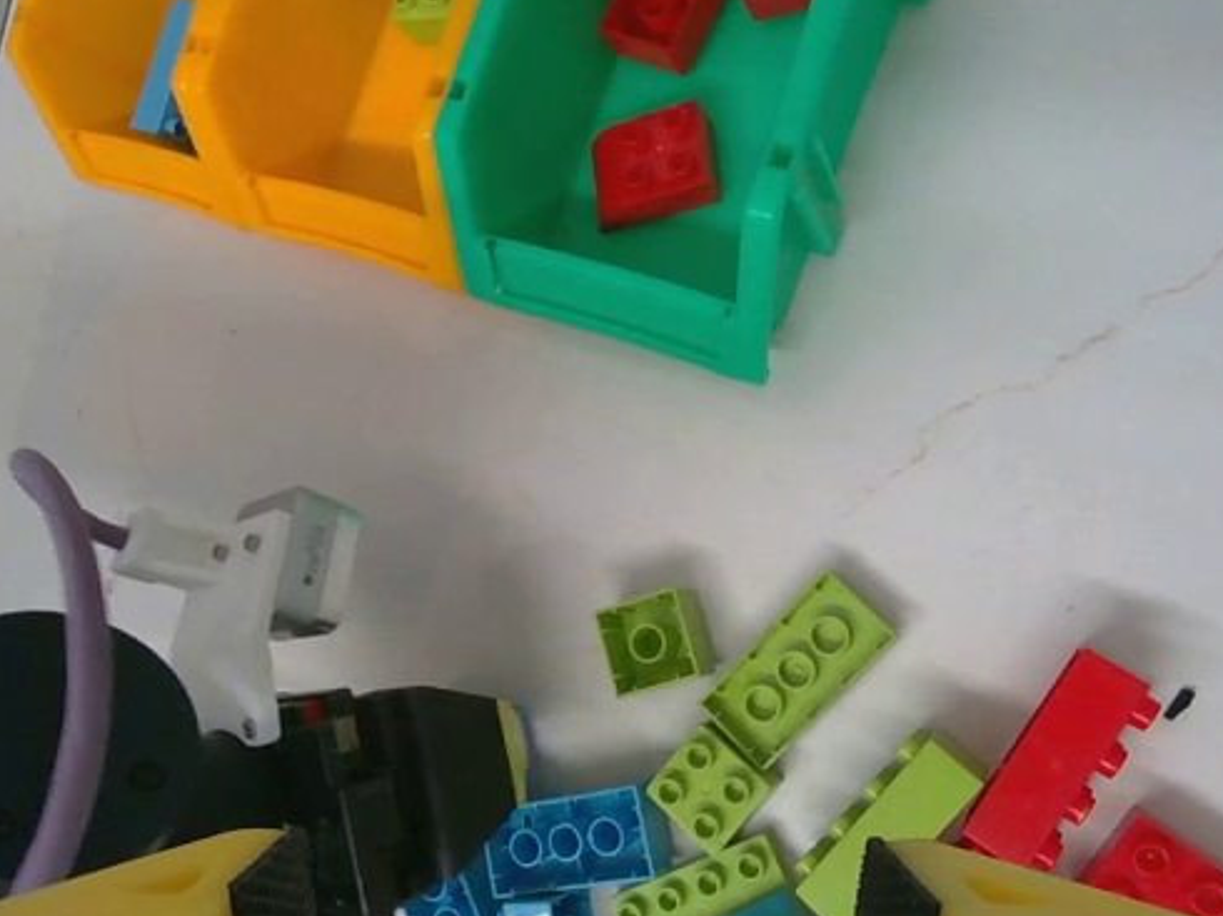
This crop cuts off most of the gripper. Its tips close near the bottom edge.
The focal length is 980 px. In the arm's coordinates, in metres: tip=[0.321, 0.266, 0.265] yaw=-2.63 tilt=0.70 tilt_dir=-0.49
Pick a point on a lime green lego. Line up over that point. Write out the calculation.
Lime green lego: pixel (912, 802)
Where the gripper would land: (901, 707)
Error right in the image ≈ 0.006 m
Error up in the image ≈ -0.026 m
Image right, in the arm's axes = (cos(yaw), sin(yaw)) = (cos(-2.63), sin(-2.63)) = (-0.872, -0.490)
Image up, in the arm's axes = (-sin(yaw), cos(yaw)) = (0.490, -0.872)
Move = error right × image right + error up × image up = 0.006 × (-0.872, -0.490) + (-0.026) × (0.490, -0.872) = (-0.018, 0.020) m
Target = tip + move = (0.321, 0.266) + (-0.018, 0.020) = (0.303, 0.286) m
Distance to move = √((-0.018)² + 0.020²) = 0.027 m
Lined up before the move (within 0.02 m)? 0.027 ≥ 0.02, so no
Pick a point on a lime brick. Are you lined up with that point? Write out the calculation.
Lime brick: pixel (707, 784)
Where the gripper would land: (901, 707)
Error right in the image ≈ -0.061 m
Error up in the image ≈ -0.027 m
Image right, in the arm's axes = (cos(yaw), sin(yaw)) = (cos(-2.63), sin(-2.63)) = (-0.872, -0.490)
Image up, in the arm's axes = (-sin(yaw), cos(yaw)) = (0.490, -0.872)
Move = error right × image right + error up × image up = -0.061 × (-0.872, -0.490) + (-0.027) × (0.490, -0.872) = (0.040, 0.053) m
Target = tip + move = (0.321, 0.266) + (0.040, 0.053) = (0.361, 0.319) m
Distance to move = √(0.040² + 0.053²) = 0.066 m
Lined up (within 0.02 m)? 0.066 ≥ 0.02, so no
